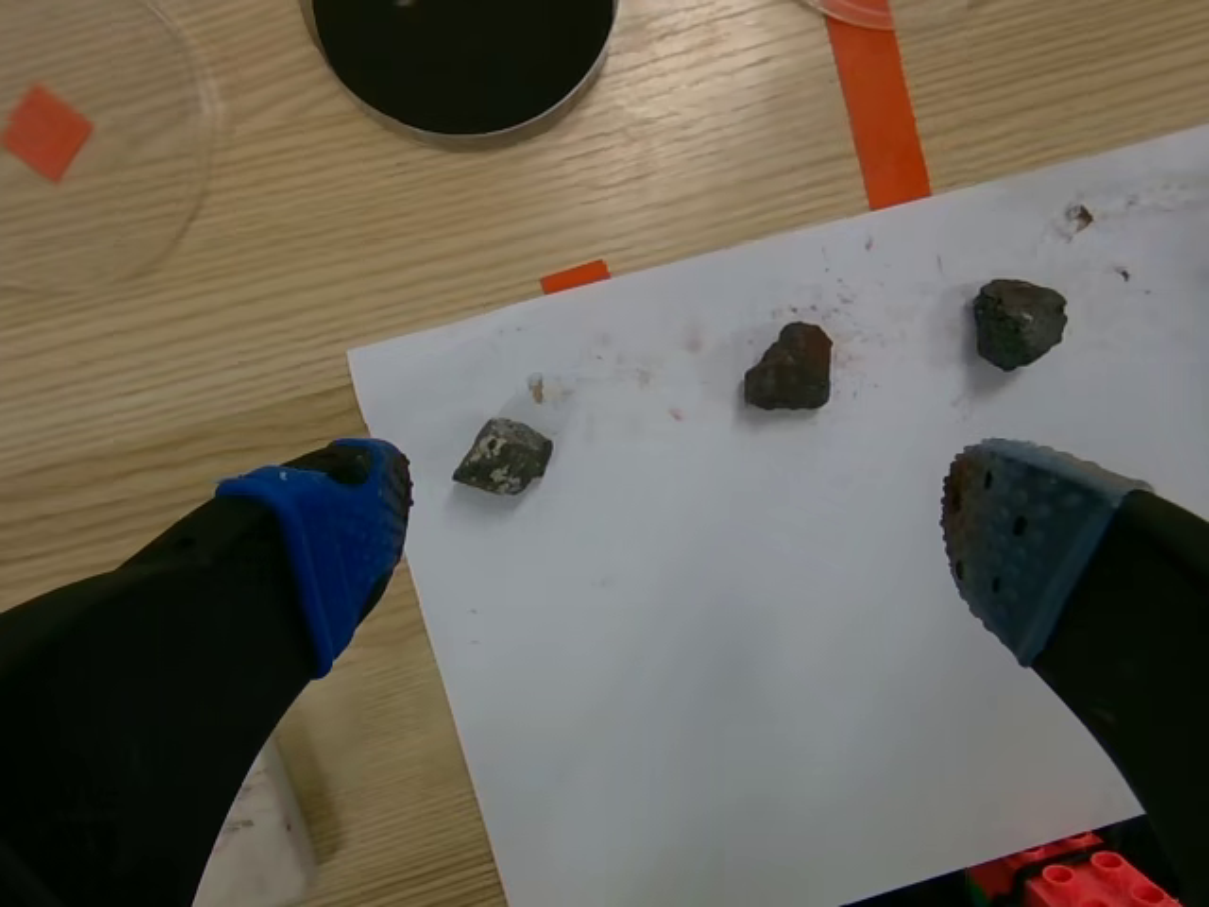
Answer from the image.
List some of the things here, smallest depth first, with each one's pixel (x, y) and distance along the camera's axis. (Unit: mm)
- dark rock: [505, 456], 199 mm
- clear petri dish: [108, 112], 207 mm
- dark rock: [794, 373], 207 mm
- black round dish: [459, 68], 210 mm
- dark rock: [1017, 322], 212 mm
- orange tape strip: [595, 271], 219 mm
- orange tape strip: [868, 61], 221 mm
- white paper sheet: [701, 633], 228 mm

